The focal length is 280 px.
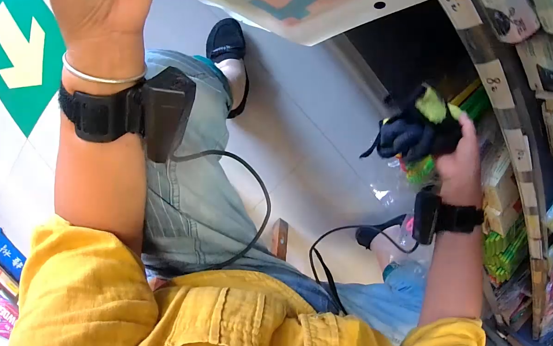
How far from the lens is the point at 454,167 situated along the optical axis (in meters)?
0.336

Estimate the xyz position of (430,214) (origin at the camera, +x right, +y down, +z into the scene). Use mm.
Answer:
(202, 59, 333)

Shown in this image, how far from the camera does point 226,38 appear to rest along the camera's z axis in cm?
55.3

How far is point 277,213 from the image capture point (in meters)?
0.749

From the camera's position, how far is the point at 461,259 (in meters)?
0.296

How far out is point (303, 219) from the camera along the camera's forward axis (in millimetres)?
775

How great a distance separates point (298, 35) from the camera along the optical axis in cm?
22.1

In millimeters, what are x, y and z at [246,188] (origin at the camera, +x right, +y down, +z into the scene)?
(-75, 38, 693)

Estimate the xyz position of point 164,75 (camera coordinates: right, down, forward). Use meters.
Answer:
(-0.076, -0.063, 0.170)

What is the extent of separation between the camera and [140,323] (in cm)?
16.9

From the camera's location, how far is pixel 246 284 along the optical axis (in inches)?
11.61

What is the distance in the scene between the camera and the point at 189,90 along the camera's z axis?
0.174 m
